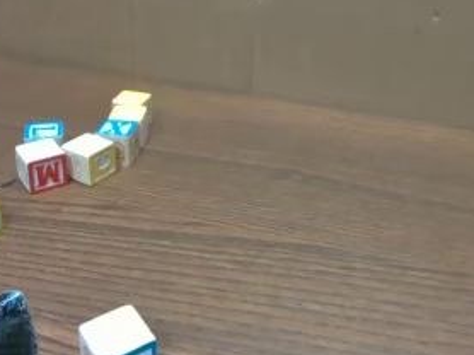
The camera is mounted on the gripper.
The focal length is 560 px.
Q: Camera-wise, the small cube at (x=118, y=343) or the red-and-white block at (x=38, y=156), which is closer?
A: The small cube.
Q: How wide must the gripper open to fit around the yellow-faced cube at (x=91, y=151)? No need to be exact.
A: 4 centimetres.
